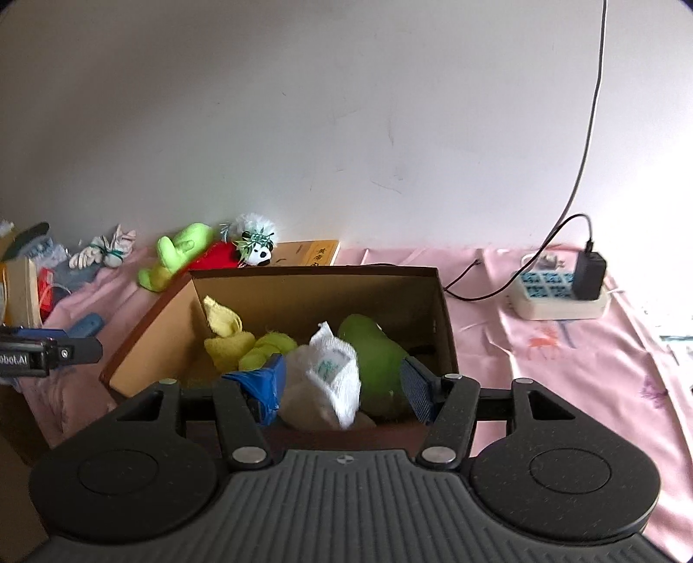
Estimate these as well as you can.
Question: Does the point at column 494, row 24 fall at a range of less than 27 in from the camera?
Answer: yes

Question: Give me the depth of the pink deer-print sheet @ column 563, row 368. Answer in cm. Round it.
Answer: 34 cm

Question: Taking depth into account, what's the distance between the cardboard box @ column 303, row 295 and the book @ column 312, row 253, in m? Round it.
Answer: 0.24 m

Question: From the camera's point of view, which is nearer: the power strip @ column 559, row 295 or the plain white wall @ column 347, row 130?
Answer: the power strip

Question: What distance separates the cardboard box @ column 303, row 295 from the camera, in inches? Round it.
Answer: 16 in

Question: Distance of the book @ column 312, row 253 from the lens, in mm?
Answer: 629 mm

